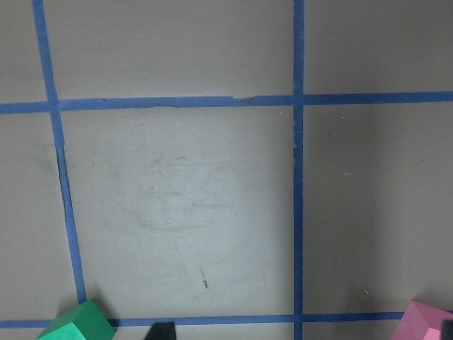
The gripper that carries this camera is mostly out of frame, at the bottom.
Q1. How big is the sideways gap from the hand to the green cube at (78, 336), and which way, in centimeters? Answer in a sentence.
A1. The lateral move that lines the hand up with the green cube at (78, 336) is 21.8 cm left.

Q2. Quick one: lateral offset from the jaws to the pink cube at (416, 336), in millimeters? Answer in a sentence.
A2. The TCP must translate sideways to align with the pink cube at (416, 336), by 127 mm right.

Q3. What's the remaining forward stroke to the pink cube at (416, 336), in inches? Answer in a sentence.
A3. The approach-axis offset between the TCP and the pink cube at (416, 336) is 10.7 in.

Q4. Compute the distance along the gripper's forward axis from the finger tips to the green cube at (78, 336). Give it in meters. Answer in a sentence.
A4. In the pointing direction, the distance still to close between the jaws and the green cube at (78, 336) is 0.257 m.

